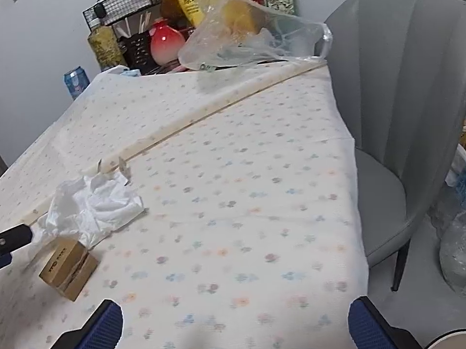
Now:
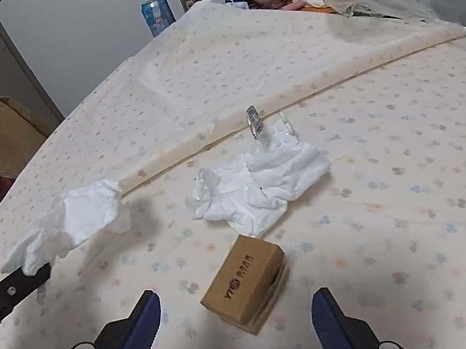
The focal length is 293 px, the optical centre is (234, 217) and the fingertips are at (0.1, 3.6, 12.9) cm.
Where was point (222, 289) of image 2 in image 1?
[48, 267]
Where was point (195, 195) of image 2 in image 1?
[52, 220]
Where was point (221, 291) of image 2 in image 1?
[47, 268]
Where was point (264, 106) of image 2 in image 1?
[113, 159]
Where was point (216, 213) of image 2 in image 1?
[66, 232]
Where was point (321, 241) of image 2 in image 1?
[120, 242]
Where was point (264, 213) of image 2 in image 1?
[94, 233]
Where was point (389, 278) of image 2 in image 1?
[154, 261]
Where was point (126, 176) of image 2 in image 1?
[26, 214]
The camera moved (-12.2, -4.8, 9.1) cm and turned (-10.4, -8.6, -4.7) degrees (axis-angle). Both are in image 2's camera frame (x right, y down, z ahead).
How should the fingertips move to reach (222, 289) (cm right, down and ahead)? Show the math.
In image 1: (48, 267)
Lens distortion: too large to triangulate
Depth ≈ 14.8 cm
Right of the camera = (x - centre x) * depth / focal length = (222 - 234) * 14.8 / 293 = -0.6 cm
Down from the camera = (y - centre y) * depth / focal length = (289 - 217) * 14.8 / 293 = 3.6 cm
Offset = (right, down, depth) - fingertips = (-0.6, 3.6, 14.8) - (0.1, 3.6, 12.9) = (-0.7, 0.0, 1.9) cm
Is that point where the fingertips would close? no
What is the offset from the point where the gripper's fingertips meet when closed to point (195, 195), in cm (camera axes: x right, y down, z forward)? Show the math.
In image 1: (52, 220)
Lens distortion: too large to triangulate
Depth ≈ 19.8 cm
Right of the camera = (x - centre x) * depth / focal length = (195 - 234) * 19.8 / 293 = -2.6 cm
Down from the camera = (y - centre y) * depth / focal length = (195 - 217) * 19.8 / 293 = -1.5 cm
Offset = (right, down, depth) - fingertips = (-2.6, -1.5, 19.8) - (0.1, 3.6, 12.9) = (-2.7, -5.1, 6.9) cm
Is that point where the fingertips would close? no
